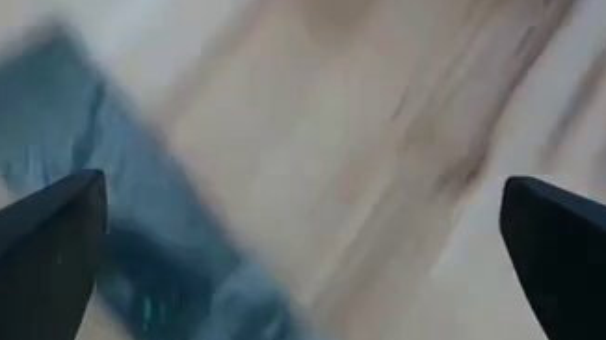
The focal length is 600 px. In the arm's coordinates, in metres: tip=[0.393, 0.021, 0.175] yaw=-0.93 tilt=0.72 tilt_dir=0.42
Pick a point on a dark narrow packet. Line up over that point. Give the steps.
Dark narrow packet: pixel (140, 244)
Where the gripper would land: (184, 272)
Error right in the image ≈ -0.020 m
Error up in the image ≈ 0.012 m
Image right, in the arm's axes = (cos(yaw), sin(yaw)) = (cos(-0.93), sin(-0.93)) = (0.598, -0.802)
Image up, in the arm's axes = (-sin(yaw), cos(yaw)) = (0.802, 0.598)
Move = error right · image right + error up · image up = -0.020 · (0.598, -0.802) + 0.012 · (0.802, 0.598) = (-0.002, 0.023) m
Target = tip + move = (0.393, 0.021) + (-0.002, 0.023) = (0.391, 0.044) m
Distance to move = √((-0.002)² + 0.023²) = 0.023 m
Already lined up (within 0.02 m)? 0.023 ≥ 0.02, so no
